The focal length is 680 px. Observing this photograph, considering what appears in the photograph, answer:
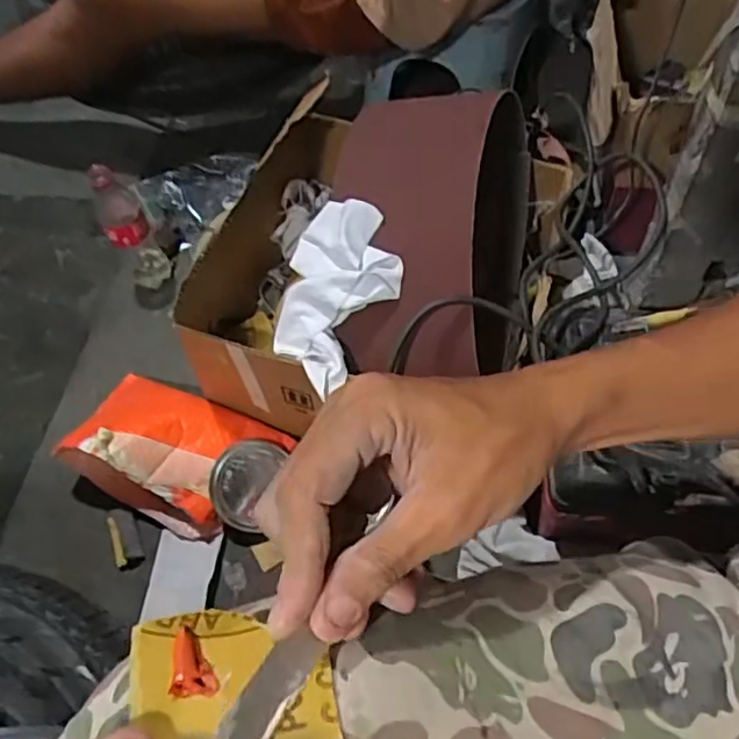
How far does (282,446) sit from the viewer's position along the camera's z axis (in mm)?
771

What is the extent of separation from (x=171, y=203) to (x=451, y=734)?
93.2 centimetres

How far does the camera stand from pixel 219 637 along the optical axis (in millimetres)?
242

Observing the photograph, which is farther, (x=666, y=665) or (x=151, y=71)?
(x=151, y=71)

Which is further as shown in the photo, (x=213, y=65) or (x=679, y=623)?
(x=213, y=65)

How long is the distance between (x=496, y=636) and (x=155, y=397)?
58.1cm

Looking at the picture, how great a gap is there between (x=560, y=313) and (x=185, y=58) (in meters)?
0.781

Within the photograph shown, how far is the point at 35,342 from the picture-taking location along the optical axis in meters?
0.874

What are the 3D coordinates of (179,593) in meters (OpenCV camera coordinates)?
(-0.193, 0.227, 0.692)

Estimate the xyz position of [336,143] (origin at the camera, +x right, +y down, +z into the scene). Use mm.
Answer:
(-42, -287, 866)

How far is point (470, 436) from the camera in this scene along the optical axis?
0.860 ft

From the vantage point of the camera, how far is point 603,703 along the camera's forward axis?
26.6 cm

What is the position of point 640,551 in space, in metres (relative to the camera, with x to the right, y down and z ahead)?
(0.136, 0.091, 0.343)

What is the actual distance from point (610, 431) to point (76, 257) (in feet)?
2.854

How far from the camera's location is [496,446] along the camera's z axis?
0.265m

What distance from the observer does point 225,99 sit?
1212mm

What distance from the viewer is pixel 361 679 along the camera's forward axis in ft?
0.813

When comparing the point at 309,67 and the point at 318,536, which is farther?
the point at 309,67

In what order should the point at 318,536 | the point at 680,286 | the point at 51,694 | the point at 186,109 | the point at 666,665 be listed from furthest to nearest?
the point at 186,109 → the point at 680,286 → the point at 51,694 → the point at 666,665 → the point at 318,536

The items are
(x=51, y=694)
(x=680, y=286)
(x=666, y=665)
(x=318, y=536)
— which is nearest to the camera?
(x=318, y=536)

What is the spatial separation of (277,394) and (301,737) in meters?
0.502

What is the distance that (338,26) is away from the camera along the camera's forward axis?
861 mm

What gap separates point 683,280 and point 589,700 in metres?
0.537
